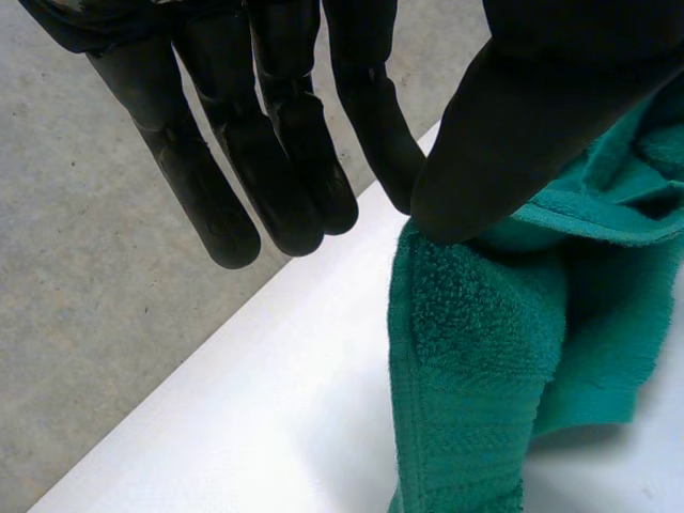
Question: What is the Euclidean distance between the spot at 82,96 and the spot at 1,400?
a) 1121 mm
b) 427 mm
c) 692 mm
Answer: b

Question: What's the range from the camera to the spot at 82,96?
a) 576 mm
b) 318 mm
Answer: a

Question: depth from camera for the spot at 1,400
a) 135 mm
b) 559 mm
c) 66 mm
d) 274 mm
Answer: b

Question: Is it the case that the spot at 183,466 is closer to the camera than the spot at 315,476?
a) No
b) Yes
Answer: a

